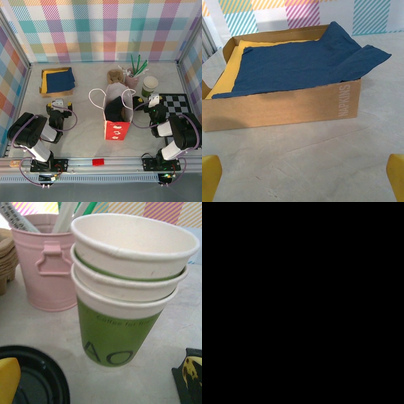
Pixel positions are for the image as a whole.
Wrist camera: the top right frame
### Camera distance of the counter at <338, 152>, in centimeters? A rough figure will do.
Roughly 18cm.

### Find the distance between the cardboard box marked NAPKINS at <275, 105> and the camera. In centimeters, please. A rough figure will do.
That's 19cm.

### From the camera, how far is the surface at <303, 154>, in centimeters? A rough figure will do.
18cm or so.

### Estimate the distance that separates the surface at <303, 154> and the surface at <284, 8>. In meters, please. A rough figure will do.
I'd say 0.40m.

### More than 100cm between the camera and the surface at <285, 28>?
no

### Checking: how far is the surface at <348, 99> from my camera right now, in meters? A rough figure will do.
About 0.19m from the camera.

